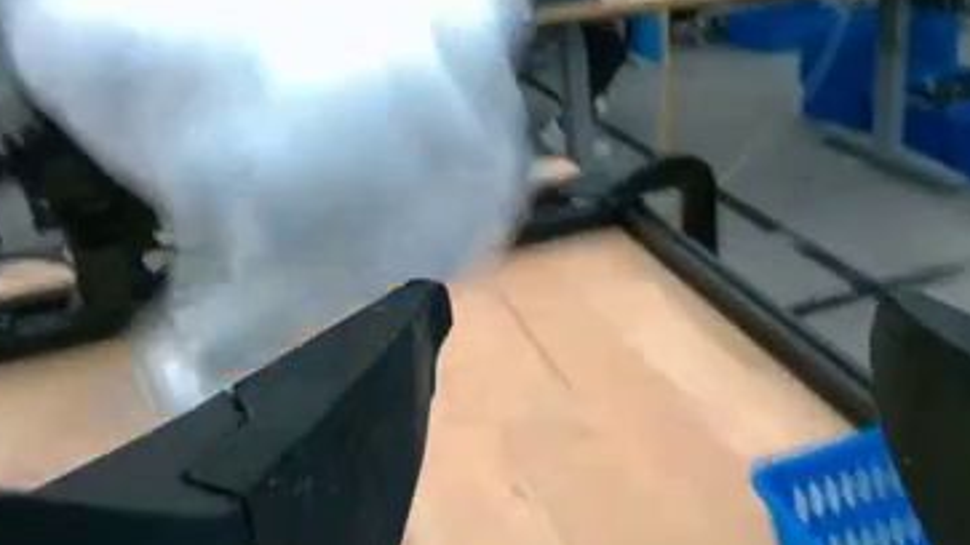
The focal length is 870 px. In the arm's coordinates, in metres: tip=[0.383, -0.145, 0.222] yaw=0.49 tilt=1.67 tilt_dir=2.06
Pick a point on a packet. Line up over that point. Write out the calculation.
Packet: at (281, 60)
Spot straight below the gripper: below the picture
Error right in the picture: about -0.042 m
Error up in the picture: about 0.001 m
Picture right, in the arm's axes = (cos(yaw), sin(yaw)) = (cos(0.49), sin(0.49)) = (0.882, 0.471)
Picture up, in the arm's axes = (-sin(yaw), cos(yaw)) = (-0.471, 0.882)
Move = error right * picture right + error up * picture up = -0.042 * (0.882, 0.471) + 0.001 * (-0.471, 0.882) = (-0.038, -0.019) m
Goal = tip + move = (0.383, -0.145) + (-0.038, -0.019) = (0.345, -0.164) m
Distance to move = sqrt((-0.038)^2 + (-0.019)^2) = 0.042 m
Lined up before the move (within 0.02 m)? 0.042 >= 0.02, so no
